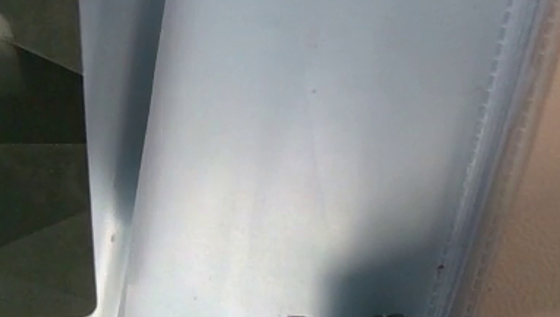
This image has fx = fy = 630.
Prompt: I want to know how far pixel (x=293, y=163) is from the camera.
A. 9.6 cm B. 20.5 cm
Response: A.

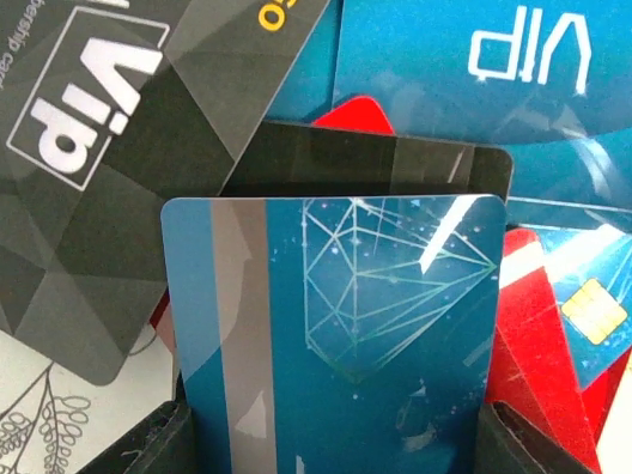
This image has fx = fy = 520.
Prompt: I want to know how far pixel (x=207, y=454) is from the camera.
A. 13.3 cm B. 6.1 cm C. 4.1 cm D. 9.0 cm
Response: D.

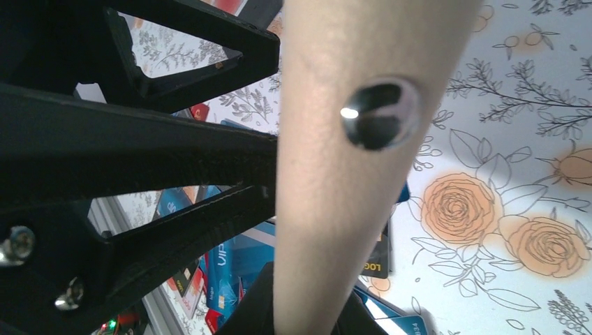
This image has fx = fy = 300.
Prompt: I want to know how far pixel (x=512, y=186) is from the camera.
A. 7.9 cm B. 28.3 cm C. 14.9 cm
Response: C.

